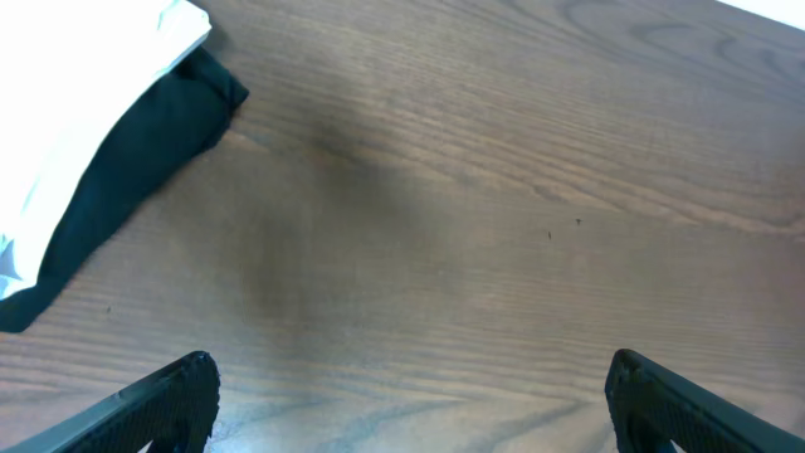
- Tell me which way, left or right, the TCP should go for the white garment at (91,49).
= left
- How far must I push the gripper forward so the fingertips line up with the white garment at (91,49)? (in centimetres) Number only.
= 18.3
- wrist view, how much up or down to line the jaws with the white garment at (91,49)? (in centimetres)
= 6.2 up
